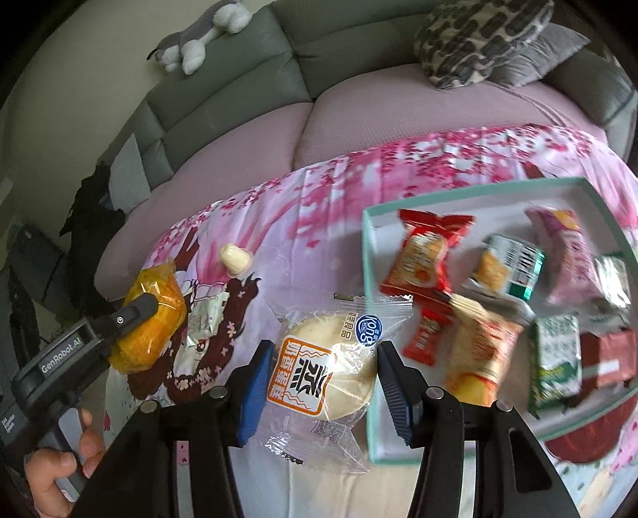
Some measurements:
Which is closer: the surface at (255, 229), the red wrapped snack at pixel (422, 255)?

the red wrapped snack at pixel (422, 255)

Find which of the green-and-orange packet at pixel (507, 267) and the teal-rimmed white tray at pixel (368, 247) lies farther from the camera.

the teal-rimmed white tray

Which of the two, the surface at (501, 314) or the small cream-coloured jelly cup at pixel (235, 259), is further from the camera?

the small cream-coloured jelly cup at pixel (235, 259)

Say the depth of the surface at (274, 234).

about 33.0cm

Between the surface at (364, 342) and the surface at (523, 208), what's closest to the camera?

the surface at (364, 342)

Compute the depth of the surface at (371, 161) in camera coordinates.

about 32.1cm

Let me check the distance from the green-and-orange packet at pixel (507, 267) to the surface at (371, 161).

about 24.4cm

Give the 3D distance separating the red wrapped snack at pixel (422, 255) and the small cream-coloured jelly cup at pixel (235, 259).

about 23.9cm

